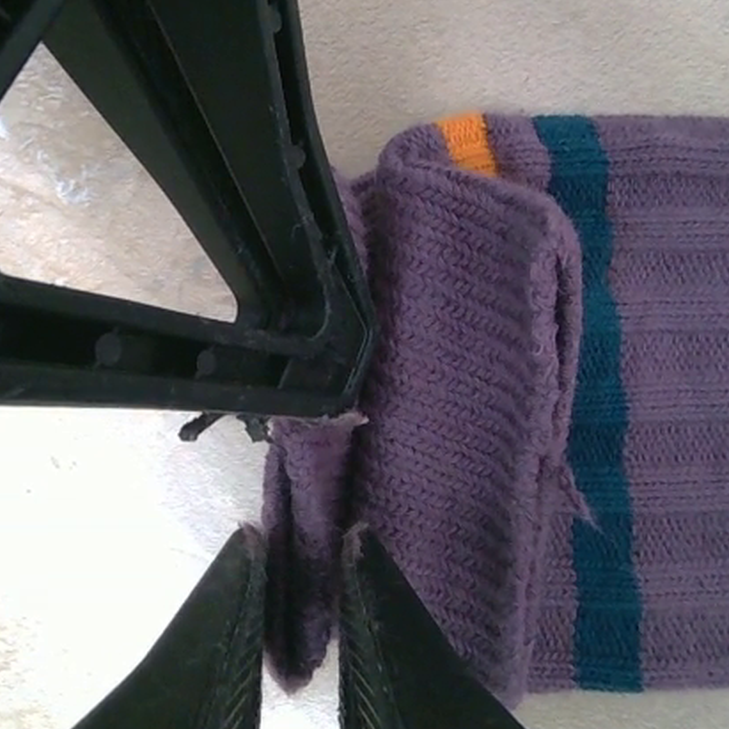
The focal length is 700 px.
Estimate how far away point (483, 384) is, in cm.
9.4
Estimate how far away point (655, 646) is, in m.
0.113
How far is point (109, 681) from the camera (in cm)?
12.8
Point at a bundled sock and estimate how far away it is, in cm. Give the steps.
Pixel: (605, 447)
Endpoints: (567, 117), (567, 687)
Size in pixels = 687 - 117 = 570 px
Actual size ~ 9.6 cm
Distance from the camera = focal length * actual size / size in pixels = 700 * 9.6 / 570 = 11.8 cm
